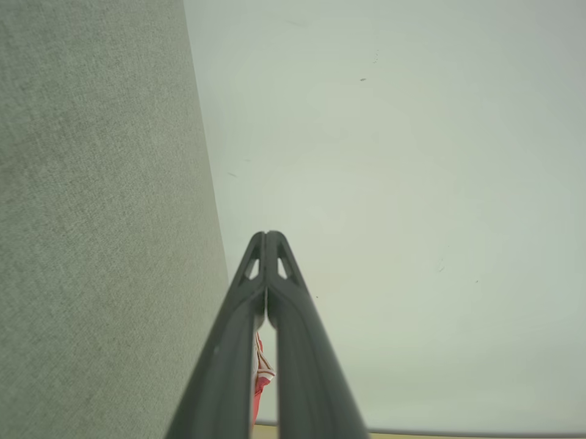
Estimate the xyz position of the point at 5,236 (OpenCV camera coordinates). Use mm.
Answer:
(-131, 8, 119)

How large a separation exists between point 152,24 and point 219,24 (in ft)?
0.857

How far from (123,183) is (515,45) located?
58.3 cm

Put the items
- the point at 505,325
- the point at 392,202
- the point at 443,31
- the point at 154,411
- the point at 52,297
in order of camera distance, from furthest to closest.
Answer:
1. the point at 505,325
2. the point at 392,202
3. the point at 443,31
4. the point at 154,411
5. the point at 52,297

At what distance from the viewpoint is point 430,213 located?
23.59 inches

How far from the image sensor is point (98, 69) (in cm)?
18.2

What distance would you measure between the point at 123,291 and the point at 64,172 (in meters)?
0.098

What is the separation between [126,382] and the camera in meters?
0.210

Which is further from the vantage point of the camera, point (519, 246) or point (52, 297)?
point (519, 246)

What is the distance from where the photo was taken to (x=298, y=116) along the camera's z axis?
0.537m

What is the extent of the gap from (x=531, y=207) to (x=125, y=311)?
0.692m

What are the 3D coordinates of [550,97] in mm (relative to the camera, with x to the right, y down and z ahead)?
(413, -197, 501)

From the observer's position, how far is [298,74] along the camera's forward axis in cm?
51.9

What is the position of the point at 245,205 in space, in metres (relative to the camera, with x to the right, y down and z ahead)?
(-0.096, -0.028, 0.609)

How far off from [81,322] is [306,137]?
0.465 metres

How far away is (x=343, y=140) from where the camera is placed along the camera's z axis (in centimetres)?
54.7

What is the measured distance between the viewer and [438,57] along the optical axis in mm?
487

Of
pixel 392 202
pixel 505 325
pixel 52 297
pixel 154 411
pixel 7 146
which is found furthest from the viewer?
pixel 505 325

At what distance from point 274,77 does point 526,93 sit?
40.8cm

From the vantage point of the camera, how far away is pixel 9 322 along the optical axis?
12.0 centimetres

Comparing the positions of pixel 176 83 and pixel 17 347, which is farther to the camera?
pixel 176 83

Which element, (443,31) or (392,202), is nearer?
(443,31)

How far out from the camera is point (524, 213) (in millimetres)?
589
